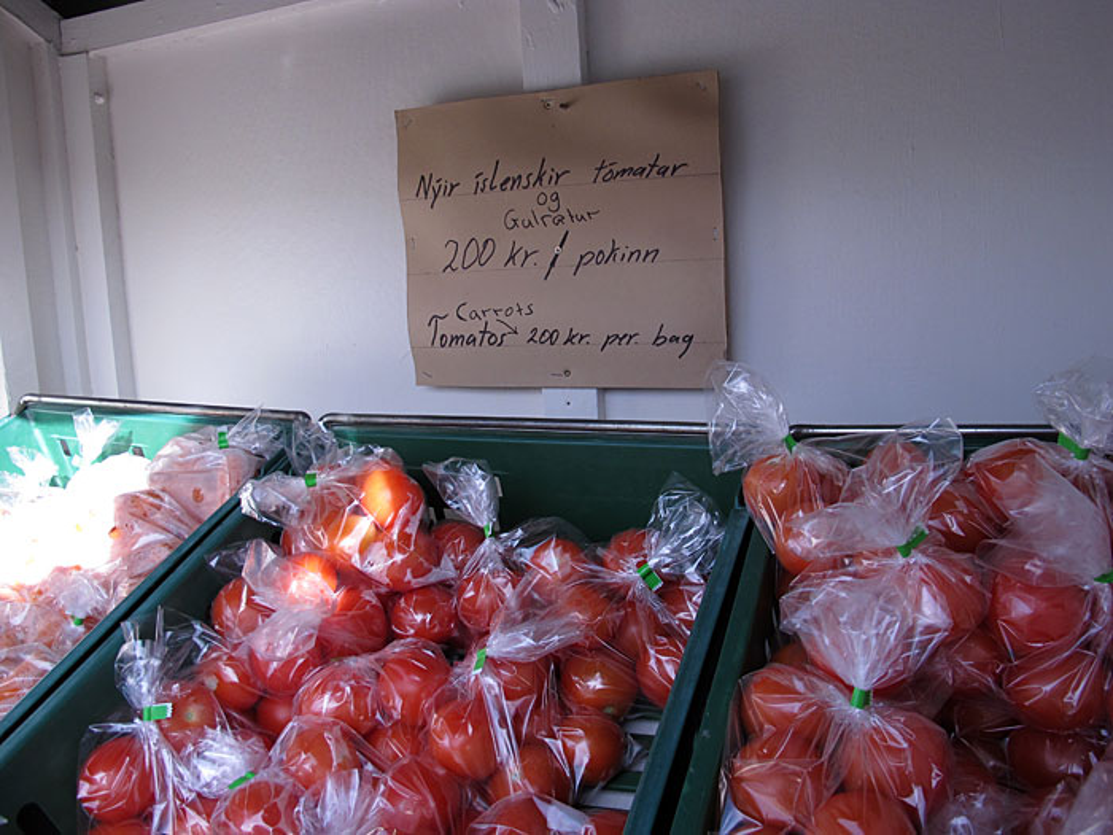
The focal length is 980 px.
farther one between the plastic bag of tomatoes at pixel 662,582 and the clear plastic bag at pixel 870,667:
The plastic bag of tomatoes.
the handwritten paper sign at pixel 565,237 width across:
33cm.
camera depth of the handwritten paper sign at pixel 565,237:
107cm.
range to the green plastic crate at pixel 598,508:
77cm.
